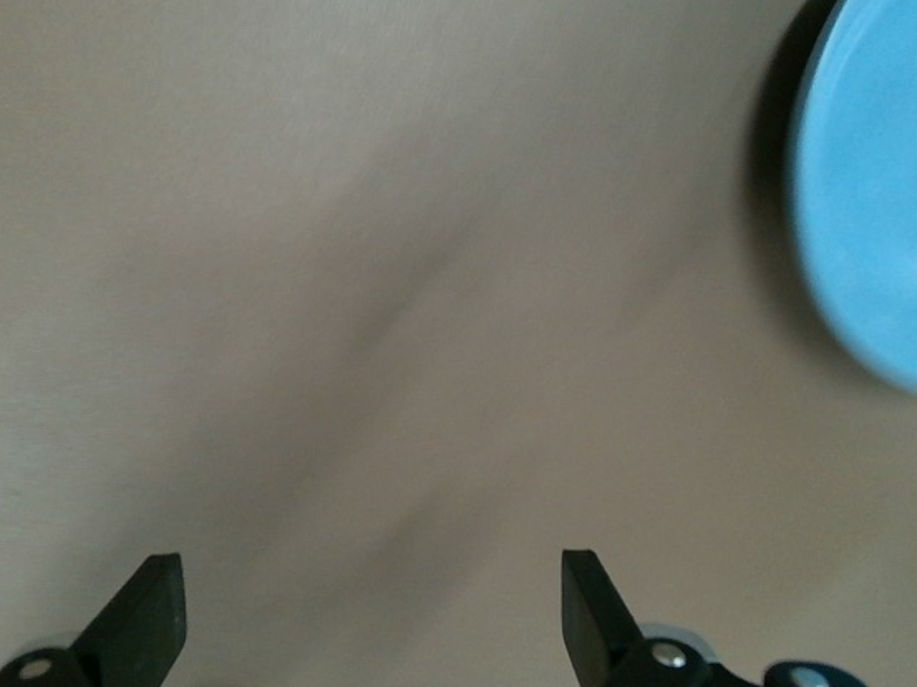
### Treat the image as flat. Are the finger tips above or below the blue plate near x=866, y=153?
below

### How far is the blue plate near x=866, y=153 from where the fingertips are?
23.6 cm

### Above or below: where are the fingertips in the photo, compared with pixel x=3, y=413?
below

